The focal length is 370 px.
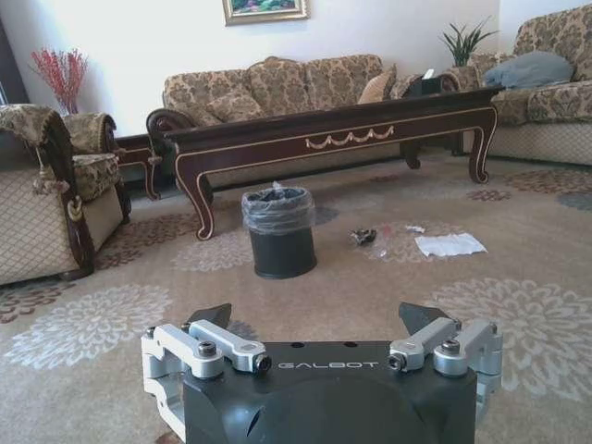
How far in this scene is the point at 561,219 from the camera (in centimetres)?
137.2

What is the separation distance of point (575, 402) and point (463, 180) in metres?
1.712

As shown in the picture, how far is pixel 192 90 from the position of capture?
3.150m

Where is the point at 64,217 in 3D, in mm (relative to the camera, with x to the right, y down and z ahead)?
(-890, -36, 1382)

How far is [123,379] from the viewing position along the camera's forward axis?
820 millimetres

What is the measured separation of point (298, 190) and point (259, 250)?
26.0cm

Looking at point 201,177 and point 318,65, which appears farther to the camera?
point 318,65

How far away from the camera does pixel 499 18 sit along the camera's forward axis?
396.2cm

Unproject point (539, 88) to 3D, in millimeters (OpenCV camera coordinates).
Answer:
(1464, -842, 2187)

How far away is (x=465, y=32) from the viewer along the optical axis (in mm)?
3918

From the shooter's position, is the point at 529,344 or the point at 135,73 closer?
the point at 529,344

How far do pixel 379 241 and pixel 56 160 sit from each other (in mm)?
1263

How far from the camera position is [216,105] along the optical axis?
3.042 meters

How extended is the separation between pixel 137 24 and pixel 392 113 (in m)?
2.653

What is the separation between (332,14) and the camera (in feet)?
11.651

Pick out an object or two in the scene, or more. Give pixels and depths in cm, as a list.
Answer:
- wad (363, 237): 138.0 cm
- paper (450, 244): 128.8 cm
- trash bin (278, 230): 116.4 cm

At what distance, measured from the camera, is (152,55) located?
328.6cm

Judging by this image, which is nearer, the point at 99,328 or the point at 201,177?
the point at 99,328
